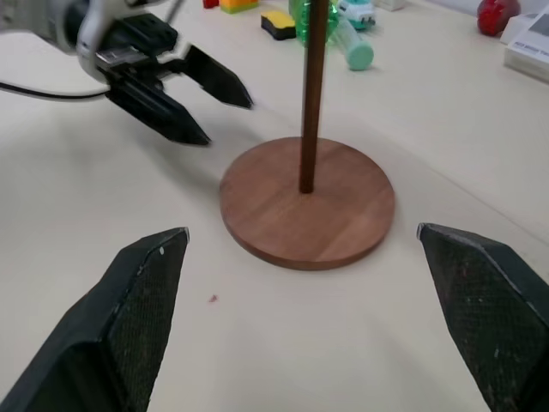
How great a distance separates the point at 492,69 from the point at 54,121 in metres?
0.541

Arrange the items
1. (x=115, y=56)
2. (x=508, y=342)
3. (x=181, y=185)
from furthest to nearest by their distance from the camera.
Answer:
(x=181, y=185) > (x=115, y=56) > (x=508, y=342)

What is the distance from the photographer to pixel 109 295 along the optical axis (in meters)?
0.063

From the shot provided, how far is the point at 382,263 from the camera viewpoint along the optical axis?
23.9cm

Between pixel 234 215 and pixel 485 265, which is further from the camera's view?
pixel 234 215

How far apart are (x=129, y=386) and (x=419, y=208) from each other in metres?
0.261

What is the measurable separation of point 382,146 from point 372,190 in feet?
0.248

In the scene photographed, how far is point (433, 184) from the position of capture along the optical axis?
0.295 m

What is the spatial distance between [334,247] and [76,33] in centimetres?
24.6

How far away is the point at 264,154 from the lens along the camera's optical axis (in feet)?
1.003

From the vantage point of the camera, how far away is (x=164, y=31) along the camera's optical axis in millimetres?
264

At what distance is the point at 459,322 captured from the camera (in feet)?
0.265

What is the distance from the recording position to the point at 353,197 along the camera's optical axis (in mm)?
270

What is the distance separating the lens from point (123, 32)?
0.814 feet

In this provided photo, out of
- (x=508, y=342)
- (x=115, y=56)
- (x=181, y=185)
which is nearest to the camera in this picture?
(x=508, y=342)

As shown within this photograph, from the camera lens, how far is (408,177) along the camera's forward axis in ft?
0.984

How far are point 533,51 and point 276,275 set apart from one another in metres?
0.423

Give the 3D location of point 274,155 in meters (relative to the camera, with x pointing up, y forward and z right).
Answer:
(0.044, 0.305, 0.003)

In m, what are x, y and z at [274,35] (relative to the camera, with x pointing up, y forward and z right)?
(0.256, 0.509, 0.007)

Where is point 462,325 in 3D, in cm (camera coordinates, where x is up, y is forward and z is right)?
(-2.9, 7.9, 4.6)

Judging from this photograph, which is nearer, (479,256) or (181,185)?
(479,256)

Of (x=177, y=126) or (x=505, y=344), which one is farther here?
(x=177, y=126)

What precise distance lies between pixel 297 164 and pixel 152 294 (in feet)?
0.774
